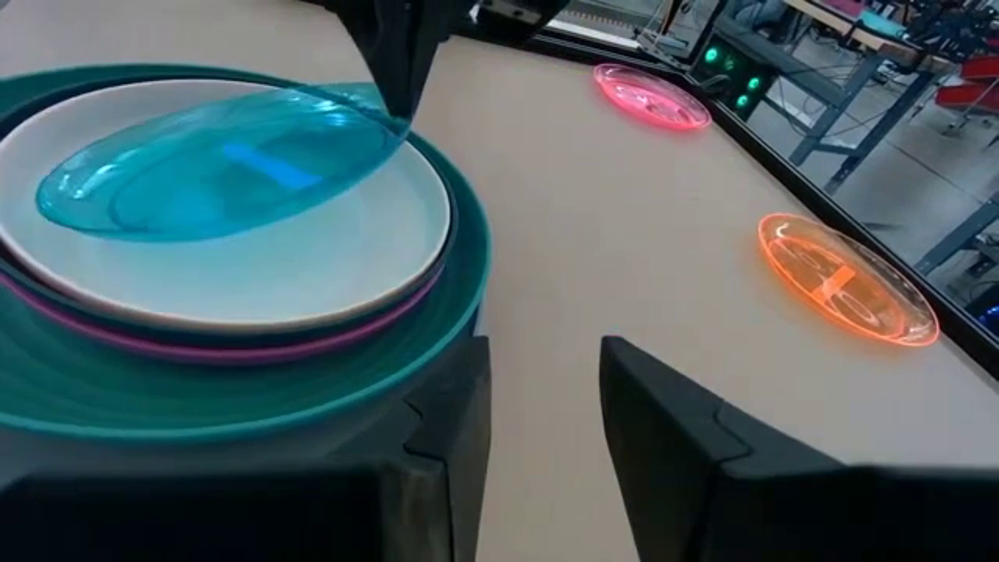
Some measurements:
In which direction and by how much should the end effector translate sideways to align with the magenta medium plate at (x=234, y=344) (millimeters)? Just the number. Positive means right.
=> -106
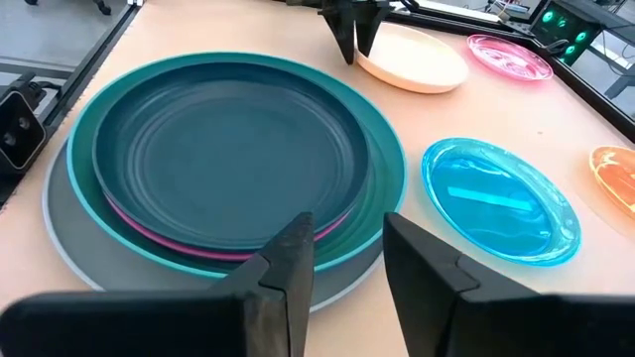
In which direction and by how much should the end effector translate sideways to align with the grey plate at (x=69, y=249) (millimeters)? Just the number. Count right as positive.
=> -158
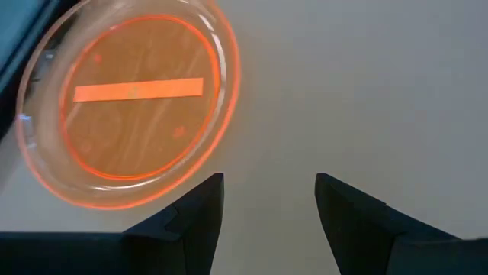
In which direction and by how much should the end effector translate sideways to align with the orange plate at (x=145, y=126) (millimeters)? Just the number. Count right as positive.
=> -79
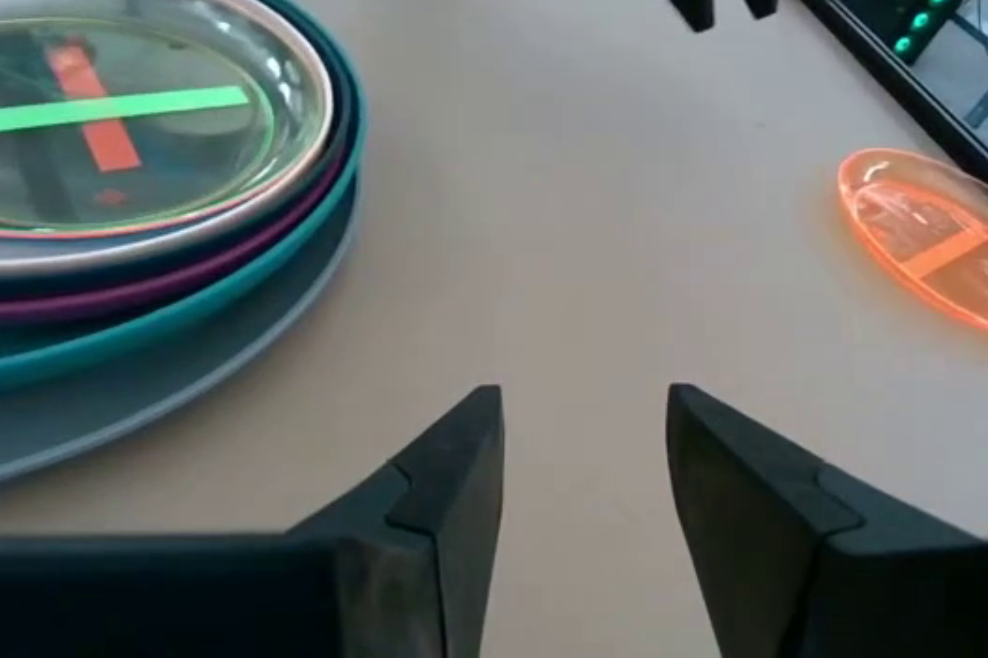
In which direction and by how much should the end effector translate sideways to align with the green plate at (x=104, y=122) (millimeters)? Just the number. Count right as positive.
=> -160
